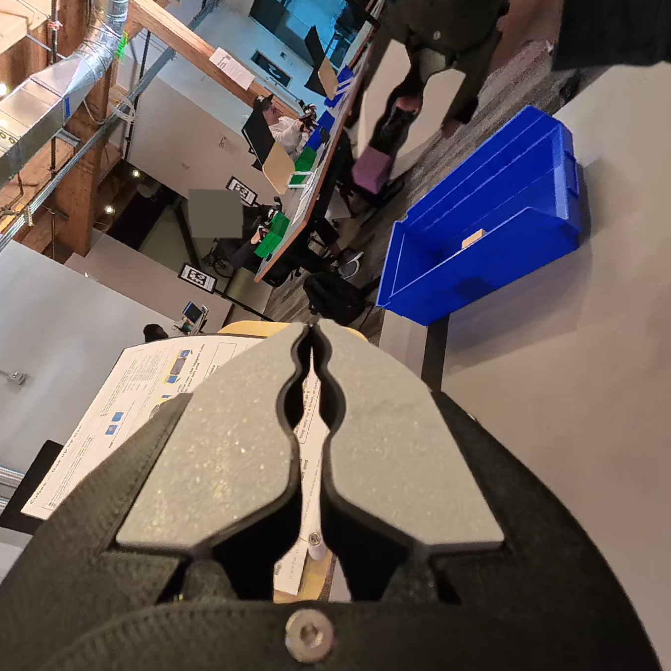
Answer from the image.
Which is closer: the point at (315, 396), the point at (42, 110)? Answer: The point at (315, 396).
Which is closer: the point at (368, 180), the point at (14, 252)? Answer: The point at (368, 180).
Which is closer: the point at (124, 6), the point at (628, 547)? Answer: The point at (628, 547).
